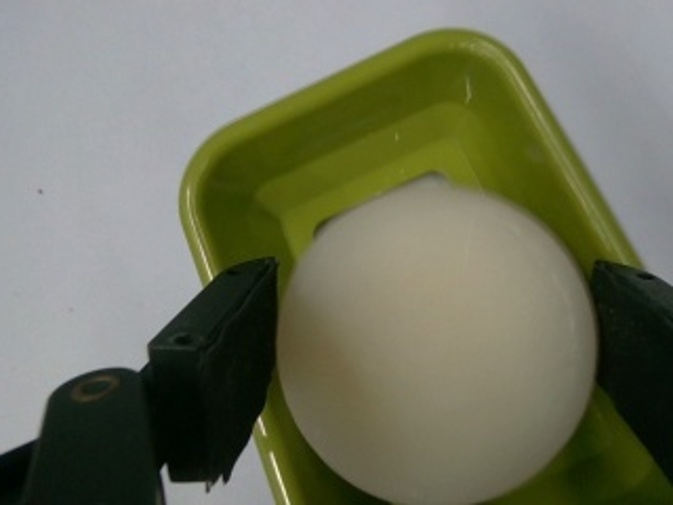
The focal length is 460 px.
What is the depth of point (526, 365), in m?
0.070
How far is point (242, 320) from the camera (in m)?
0.075
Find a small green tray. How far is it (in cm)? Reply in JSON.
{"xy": [434, 110], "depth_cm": 12.9}
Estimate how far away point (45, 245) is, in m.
0.158
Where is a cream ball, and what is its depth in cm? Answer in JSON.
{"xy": [438, 333], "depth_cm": 7.2}
